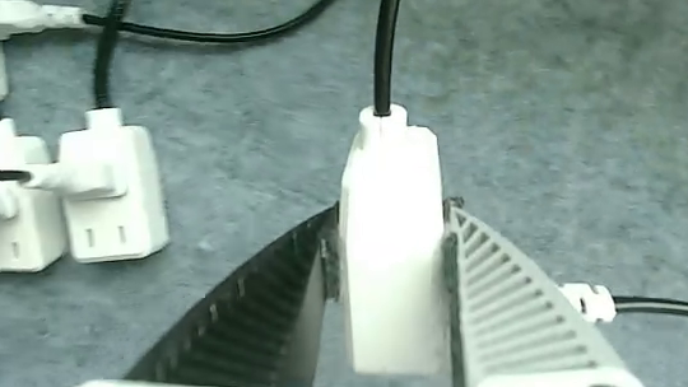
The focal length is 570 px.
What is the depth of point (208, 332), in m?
0.090
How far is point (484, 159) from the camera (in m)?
0.221
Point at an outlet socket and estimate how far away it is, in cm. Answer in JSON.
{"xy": [106, 223], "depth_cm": 21.3}
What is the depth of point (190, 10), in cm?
22.4
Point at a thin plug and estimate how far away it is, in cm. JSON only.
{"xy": [19, 19], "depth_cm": 20.9}
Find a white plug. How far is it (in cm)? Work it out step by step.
Pixel: (391, 251)
Edge pixels: (339, 242), (442, 238)
Size in pixels = sqrt((442 - 339)^2 + (242 - 238)^2) = 103 px
True size: about 2.2 cm
Distance from the camera = focal length * true size / size in pixels = 570 * 2.2 / 103 = 12.2 cm
